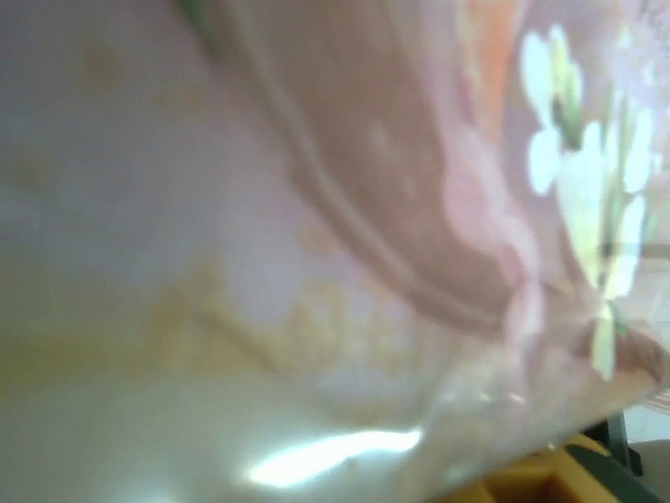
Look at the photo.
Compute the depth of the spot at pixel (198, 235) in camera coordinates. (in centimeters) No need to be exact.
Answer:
Somewhere near 9 cm.
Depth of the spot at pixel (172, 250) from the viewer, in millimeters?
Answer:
86 mm from the camera.
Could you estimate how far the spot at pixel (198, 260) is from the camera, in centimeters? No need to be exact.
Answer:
Its depth is about 9 cm.
